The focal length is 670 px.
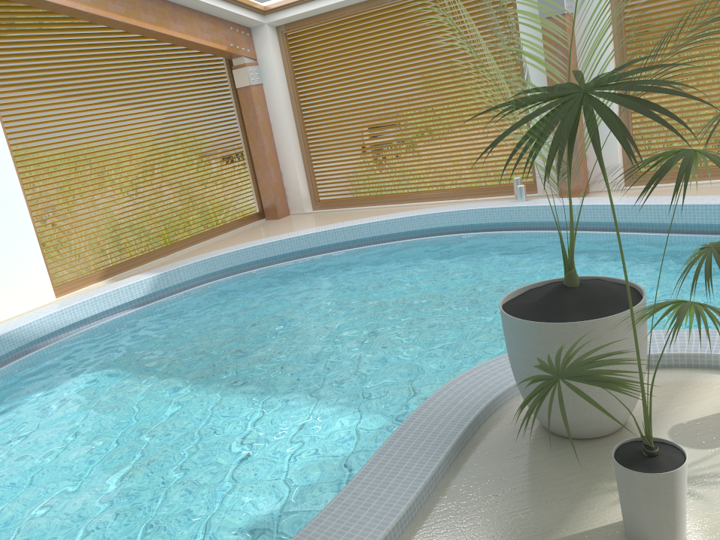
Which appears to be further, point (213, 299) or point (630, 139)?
point (213, 299)

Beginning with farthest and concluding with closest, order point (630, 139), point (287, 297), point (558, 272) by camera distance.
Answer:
point (287, 297)
point (558, 272)
point (630, 139)

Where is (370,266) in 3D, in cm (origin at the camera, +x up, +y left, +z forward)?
(4, -13, 805)

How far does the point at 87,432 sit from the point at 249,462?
159cm

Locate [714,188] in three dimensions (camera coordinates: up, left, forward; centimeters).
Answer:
(92, -399, 759)

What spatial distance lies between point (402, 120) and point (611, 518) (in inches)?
327

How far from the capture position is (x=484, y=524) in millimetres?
2689

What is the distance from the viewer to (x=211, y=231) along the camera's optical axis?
10534 millimetres

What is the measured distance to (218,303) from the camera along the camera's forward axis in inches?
303

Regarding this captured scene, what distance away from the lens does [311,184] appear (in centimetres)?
1123

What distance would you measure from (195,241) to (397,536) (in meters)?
8.17

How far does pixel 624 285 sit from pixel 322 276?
5071mm

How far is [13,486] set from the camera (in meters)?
4.27

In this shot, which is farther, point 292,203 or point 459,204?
point 292,203

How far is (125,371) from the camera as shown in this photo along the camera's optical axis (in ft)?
19.7

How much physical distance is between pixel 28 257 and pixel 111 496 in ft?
16.0

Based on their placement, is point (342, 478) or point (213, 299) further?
point (213, 299)

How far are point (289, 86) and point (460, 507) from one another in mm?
9094

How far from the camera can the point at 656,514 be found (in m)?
2.34

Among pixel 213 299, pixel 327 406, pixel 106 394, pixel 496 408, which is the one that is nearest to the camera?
pixel 496 408

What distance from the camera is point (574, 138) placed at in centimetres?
175

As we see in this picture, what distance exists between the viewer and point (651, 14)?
804 cm

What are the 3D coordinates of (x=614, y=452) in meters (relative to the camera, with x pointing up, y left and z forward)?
(-0.67, -0.94, 2.46)
